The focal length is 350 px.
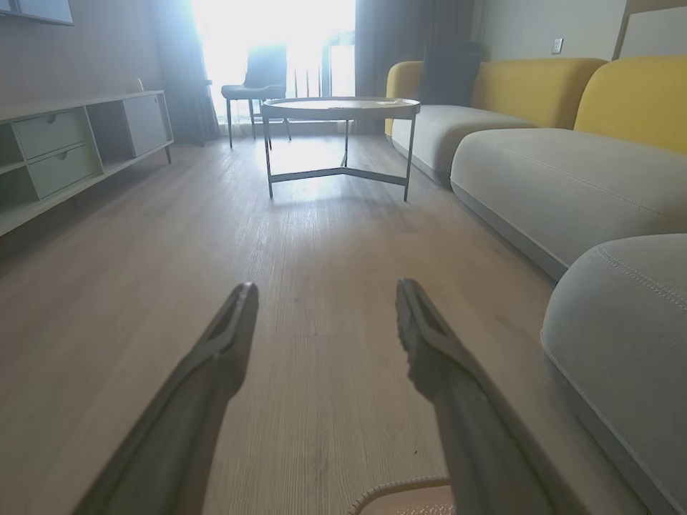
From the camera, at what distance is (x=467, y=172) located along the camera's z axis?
1.556 m

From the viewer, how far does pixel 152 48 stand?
9.651 ft

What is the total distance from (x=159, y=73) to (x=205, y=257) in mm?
2716

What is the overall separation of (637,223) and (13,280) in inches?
71.59

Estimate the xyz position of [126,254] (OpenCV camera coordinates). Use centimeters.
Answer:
(-82.1, -1.0, 129.2)

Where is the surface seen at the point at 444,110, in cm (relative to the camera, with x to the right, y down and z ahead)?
(64.5, -95.3, 223.7)

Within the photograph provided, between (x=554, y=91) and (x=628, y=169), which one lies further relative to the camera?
(x=554, y=91)

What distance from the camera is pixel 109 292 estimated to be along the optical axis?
107.3cm

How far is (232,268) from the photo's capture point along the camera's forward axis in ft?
3.915

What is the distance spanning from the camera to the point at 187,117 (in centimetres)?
319.5

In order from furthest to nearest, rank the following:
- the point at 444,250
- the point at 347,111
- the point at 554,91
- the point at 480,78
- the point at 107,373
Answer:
the point at 480,78, the point at 554,91, the point at 347,111, the point at 444,250, the point at 107,373

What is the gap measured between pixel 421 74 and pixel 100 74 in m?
2.351

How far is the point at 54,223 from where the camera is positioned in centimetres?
154.1

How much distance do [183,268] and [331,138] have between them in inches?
93.20

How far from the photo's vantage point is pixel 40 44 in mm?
1729

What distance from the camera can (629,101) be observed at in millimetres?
1385

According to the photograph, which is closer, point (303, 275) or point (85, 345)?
point (85, 345)
